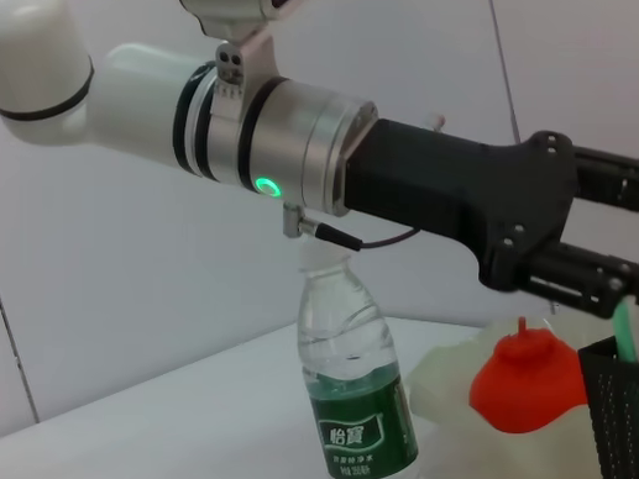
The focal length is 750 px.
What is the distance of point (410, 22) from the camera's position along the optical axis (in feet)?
2.613

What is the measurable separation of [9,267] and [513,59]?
0.610 meters

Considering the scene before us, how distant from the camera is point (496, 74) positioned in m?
0.718

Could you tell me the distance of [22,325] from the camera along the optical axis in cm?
89.3

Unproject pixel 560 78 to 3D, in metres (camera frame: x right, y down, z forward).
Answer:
(0.211, -0.141, 0.659)

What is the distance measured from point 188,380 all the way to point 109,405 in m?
0.092

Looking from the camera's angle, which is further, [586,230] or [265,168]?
[586,230]

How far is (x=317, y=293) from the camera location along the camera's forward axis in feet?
1.477

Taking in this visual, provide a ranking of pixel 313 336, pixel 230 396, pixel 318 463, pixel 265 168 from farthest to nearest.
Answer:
pixel 230 396, pixel 318 463, pixel 313 336, pixel 265 168

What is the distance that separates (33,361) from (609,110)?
687mm

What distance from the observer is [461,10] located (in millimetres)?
734

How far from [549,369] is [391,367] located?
0.112m

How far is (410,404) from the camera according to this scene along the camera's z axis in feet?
1.625

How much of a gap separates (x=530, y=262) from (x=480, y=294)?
1.680ft

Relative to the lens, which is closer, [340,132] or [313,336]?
[340,132]

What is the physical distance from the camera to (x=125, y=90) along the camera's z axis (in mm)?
387

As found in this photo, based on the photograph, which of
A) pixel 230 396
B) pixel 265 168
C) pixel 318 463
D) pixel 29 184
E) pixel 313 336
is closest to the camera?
pixel 265 168

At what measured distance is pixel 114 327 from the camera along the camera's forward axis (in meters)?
0.937

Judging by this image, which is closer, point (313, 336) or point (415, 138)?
point (415, 138)

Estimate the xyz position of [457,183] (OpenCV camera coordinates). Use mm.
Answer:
(62, -25, 334)

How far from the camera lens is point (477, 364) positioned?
0.569 meters

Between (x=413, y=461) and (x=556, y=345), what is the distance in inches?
5.00

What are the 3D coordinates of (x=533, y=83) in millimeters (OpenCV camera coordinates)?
(195, -143, 685)
